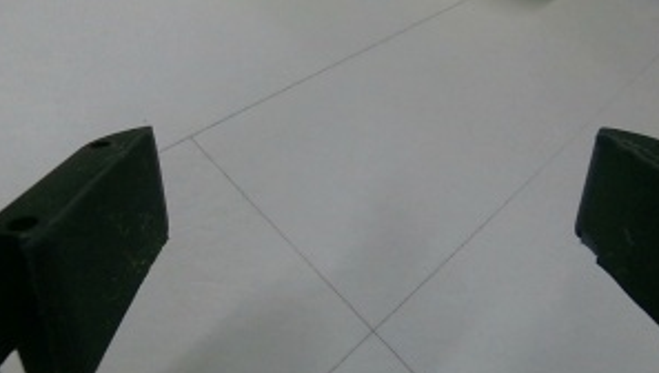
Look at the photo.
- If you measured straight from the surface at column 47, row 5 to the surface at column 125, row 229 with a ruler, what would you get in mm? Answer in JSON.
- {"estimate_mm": 165}
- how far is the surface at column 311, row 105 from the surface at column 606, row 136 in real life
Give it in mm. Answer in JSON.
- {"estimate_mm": 118}
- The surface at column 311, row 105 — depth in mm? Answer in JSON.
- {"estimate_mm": 188}
